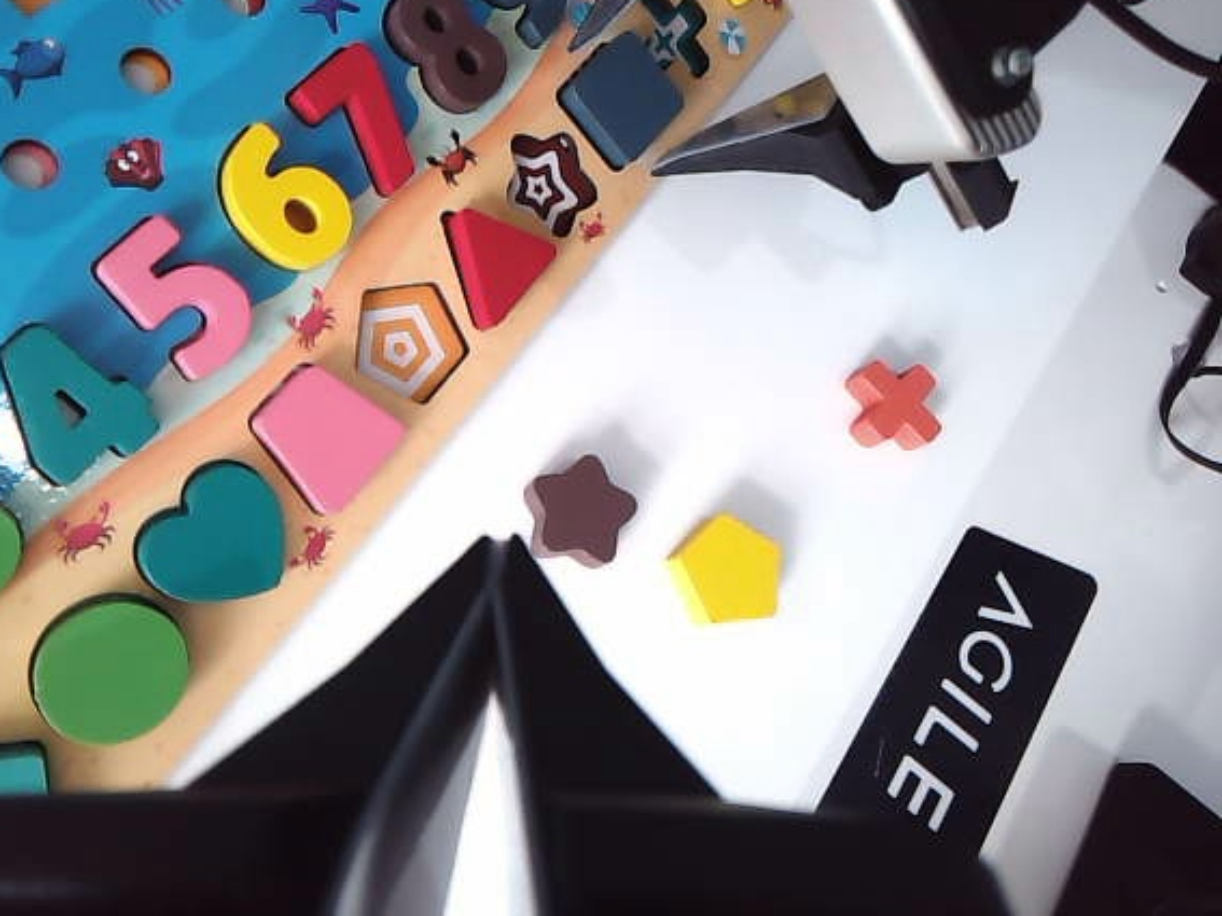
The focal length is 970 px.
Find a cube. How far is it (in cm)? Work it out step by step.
Pixel: (619, 98)
Edges: (591, 58), (655, 139)
Apparent size = sqrt((655 - 591)^2 + (139 - 58)^2) = 103 px
Real size ≈ 3.4 cm
Distance from the camera = focal length * real size / apparent size = 970 * 3.4 / 103 = 32.0 cm
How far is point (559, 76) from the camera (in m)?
0.324
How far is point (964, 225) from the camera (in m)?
0.292
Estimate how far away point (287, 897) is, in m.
0.068
